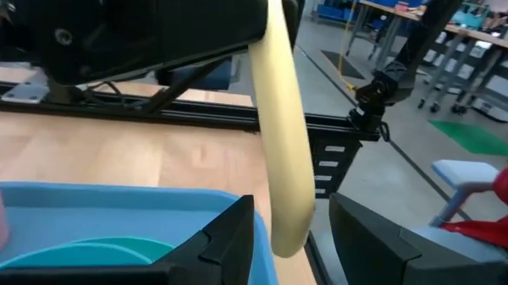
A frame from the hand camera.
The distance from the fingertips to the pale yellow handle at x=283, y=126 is 37 millimetres.
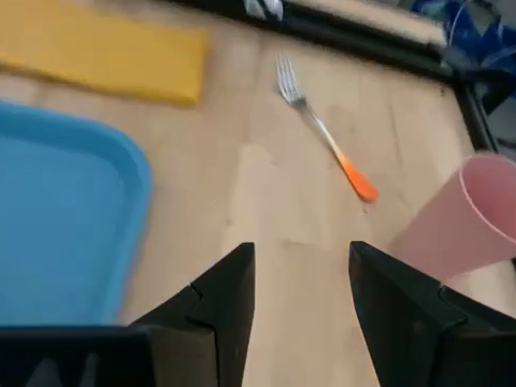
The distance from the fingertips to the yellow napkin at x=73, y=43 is 360 millimetres.
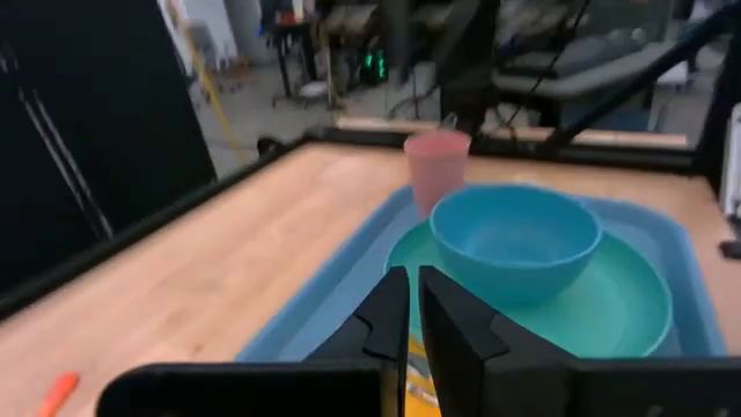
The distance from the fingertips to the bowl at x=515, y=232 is 325 millimetres.
